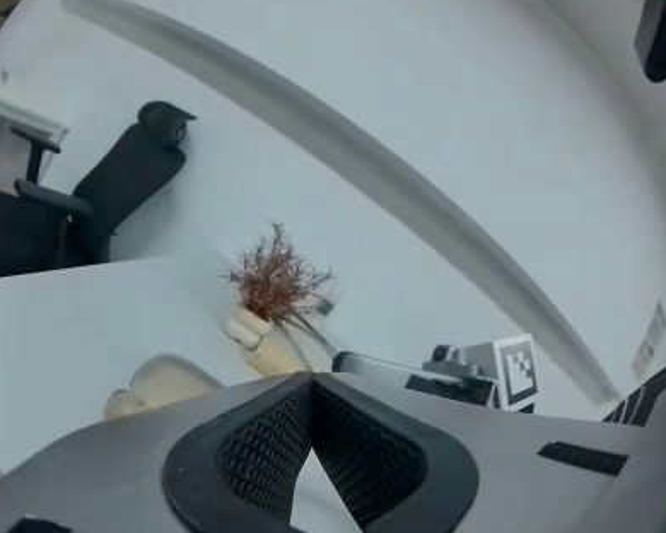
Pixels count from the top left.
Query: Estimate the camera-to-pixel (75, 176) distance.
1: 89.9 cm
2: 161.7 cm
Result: 1
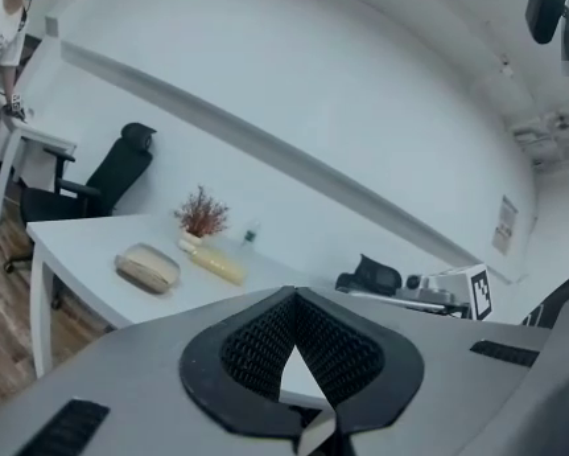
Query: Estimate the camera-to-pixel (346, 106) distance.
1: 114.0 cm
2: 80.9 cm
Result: 1
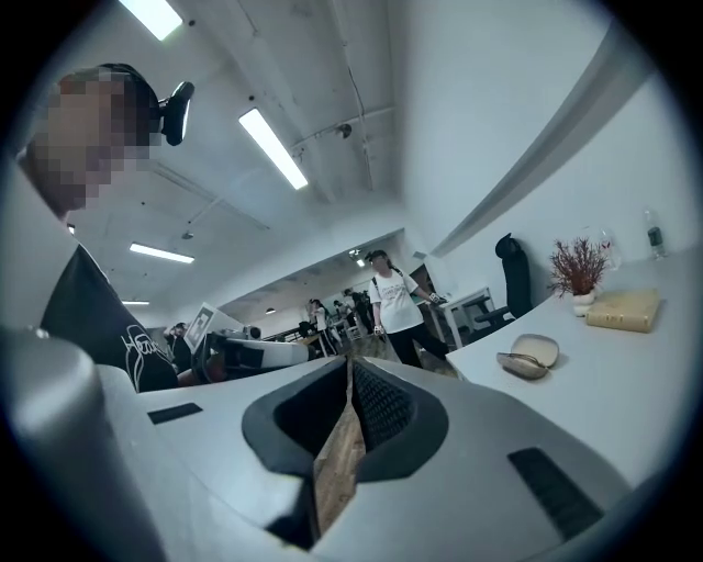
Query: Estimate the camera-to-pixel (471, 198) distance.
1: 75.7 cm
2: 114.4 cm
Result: 2
